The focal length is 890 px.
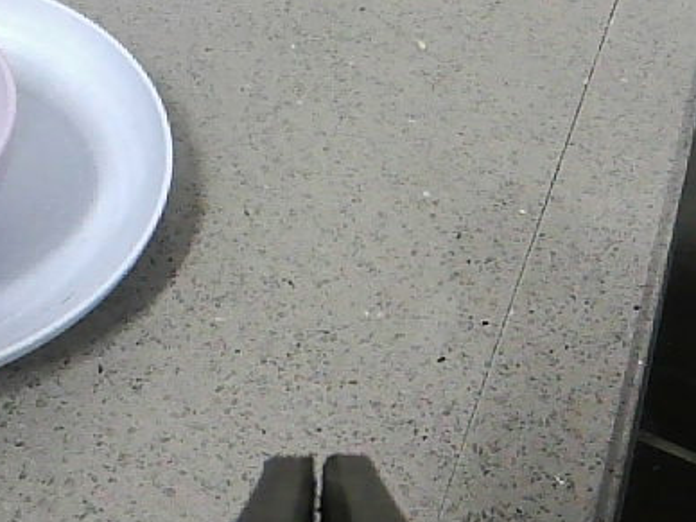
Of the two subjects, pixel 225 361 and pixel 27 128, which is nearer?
pixel 225 361

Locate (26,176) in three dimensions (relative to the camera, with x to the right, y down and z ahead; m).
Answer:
(-0.132, -0.035, 0.366)

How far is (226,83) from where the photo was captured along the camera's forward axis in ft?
1.42

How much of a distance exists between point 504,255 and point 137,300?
0.16m

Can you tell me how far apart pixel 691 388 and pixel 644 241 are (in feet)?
0.27

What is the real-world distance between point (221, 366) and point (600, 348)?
15.6cm

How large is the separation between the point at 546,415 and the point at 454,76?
0.650 feet

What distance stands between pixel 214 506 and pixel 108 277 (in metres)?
0.09

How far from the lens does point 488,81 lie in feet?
1.54

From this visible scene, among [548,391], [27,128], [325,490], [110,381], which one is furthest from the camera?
[27,128]

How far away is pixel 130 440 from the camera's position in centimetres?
30.8

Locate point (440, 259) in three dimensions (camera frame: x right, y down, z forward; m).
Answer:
(0.040, -0.001, 0.386)

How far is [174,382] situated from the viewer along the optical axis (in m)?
0.33

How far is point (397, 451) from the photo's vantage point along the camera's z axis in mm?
324

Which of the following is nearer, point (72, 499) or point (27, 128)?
point (72, 499)

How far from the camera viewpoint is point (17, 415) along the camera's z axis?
30.6 centimetres

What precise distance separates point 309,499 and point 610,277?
319mm

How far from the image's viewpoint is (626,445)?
0.34 metres

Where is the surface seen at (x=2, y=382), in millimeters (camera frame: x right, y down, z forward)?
(-122, 43, 313)

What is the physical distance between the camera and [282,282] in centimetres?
36.4

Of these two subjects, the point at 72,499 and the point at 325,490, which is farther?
the point at 72,499

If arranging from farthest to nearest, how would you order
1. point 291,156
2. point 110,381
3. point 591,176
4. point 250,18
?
point 250,18 > point 591,176 > point 291,156 > point 110,381

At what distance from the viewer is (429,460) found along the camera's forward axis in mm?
325
